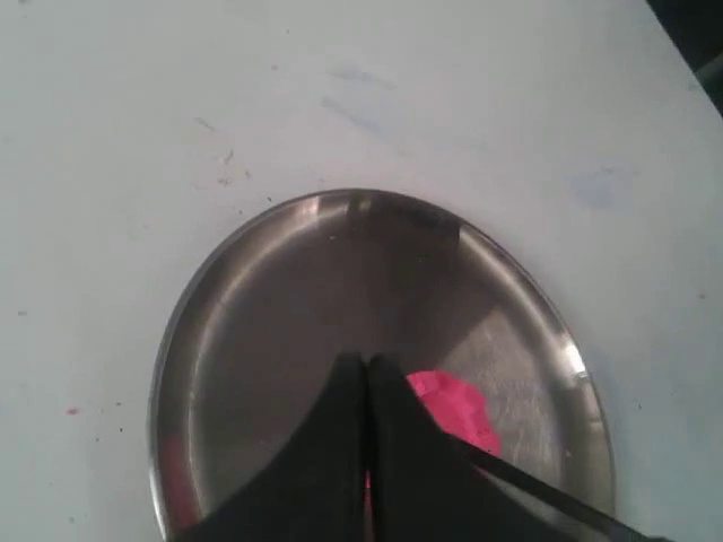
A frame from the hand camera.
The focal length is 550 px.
The dough @ x=459, y=408 is at a depth of 30.0 centimetres.
Going straight from the dough @ x=459, y=408 to the plate @ x=271, y=242 covers 13.4 centimetres.
The distance from the camera to the plate @ x=271, y=242 is 29.6 centimetres.
Along the camera's viewing axis, the spot at x=355, y=171 is 35.5 centimetres out.
In camera coordinates, the spot at x=52, y=87 has a depth of 30.2 centimetres.
